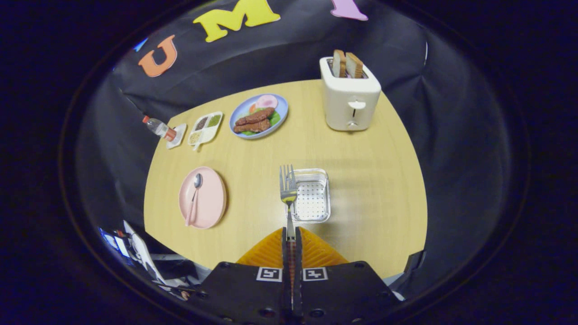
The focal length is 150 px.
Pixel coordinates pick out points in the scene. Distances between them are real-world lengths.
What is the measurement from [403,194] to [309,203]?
24.2 cm

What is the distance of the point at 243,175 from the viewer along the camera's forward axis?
1.274 feet

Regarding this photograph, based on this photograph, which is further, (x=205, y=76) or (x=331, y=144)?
(x=205, y=76)

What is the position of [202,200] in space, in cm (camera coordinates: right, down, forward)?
(-27.8, 12.2, 37.3)

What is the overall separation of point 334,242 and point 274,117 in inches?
16.86

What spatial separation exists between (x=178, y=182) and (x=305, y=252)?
1.835 ft

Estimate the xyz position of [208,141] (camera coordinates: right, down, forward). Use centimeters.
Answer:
(-31.3, -10.2, 46.9)

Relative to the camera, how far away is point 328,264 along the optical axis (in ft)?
0.235

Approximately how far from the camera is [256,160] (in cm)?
40.0

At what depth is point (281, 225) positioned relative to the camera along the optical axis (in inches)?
12.49

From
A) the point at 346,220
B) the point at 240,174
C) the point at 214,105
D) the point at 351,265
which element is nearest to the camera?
the point at 351,265

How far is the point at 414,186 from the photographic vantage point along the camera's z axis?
0.276 metres

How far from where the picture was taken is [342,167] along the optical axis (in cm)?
34.1

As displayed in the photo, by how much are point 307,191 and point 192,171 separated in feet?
1.207

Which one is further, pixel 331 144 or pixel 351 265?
pixel 331 144

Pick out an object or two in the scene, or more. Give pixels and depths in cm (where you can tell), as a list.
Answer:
- fork [287,189]
- plate [212,203]: 36.4 cm

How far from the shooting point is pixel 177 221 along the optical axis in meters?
0.359

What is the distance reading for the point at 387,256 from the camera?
0.727 ft
